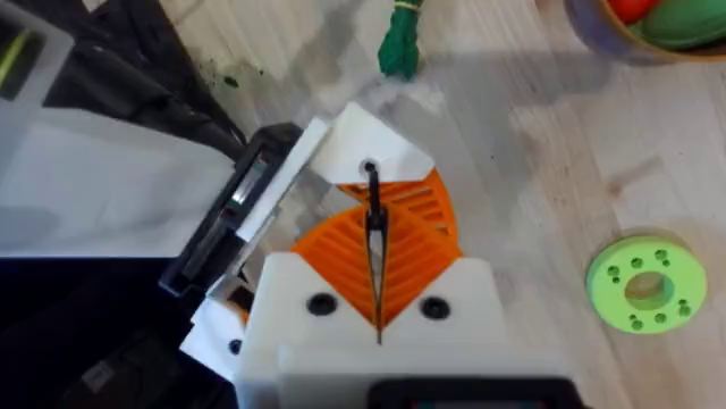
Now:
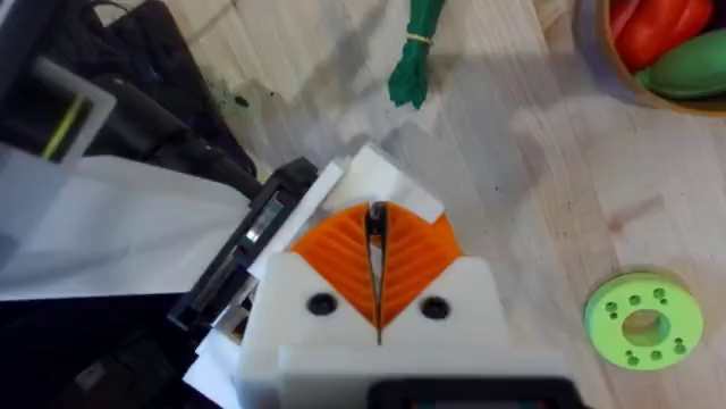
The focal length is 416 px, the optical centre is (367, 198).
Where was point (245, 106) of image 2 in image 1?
[235, 86]
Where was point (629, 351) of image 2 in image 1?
[632, 315]
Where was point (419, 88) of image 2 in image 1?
[409, 57]
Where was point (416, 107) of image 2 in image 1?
[408, 78]
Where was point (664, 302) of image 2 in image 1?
[666, 264]
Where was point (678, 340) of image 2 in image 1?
[682, 301]
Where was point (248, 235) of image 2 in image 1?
[235, 197]
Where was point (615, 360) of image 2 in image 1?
[619, 325]
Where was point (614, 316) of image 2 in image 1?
[616, 280]
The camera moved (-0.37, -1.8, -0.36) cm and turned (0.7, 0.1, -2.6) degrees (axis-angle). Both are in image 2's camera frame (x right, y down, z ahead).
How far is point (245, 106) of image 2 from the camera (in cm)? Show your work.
In image 1: (235, 86)
Lens distortion: small
Without the rotation = (235, 86) rotated by (-0.7, -0.1, 2.6) degrees = (240, 86)
Disparity in y = 86 − 106 = -20 px
Pixels from centre = 86 − 198 = -112 px
Depth = (focal length × move down − pixels from centre × move ahead) ÷ disparity = (416 × (-1.8) − (-112) × (-0.36)) ÷ (-20) = (-748.8 − 40.32) ÷ (-20) = -789.12 ÷ (-20) = 39.5 cm
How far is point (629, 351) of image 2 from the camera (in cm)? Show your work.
In image 1: (632, 315)
Lens distortion: small
Without the rotation = (632, 315) rotated by (-0.7, -0.1, 2.6) degrees = (626, 332)
Disparity in y = 332 − 351 = -19 px
Pixels from centre = 332 − 198 = 134 px
Depth = (focal length × move down − pixels from centre × move ahead) ÷ disparity = (416 × (-1.8) − 134 × (-0.36)) ÷ (-19) = (-748.8 − (-48.24)) ÷ (-19) = -700.56 ÷ (-19) = 36.9 cm
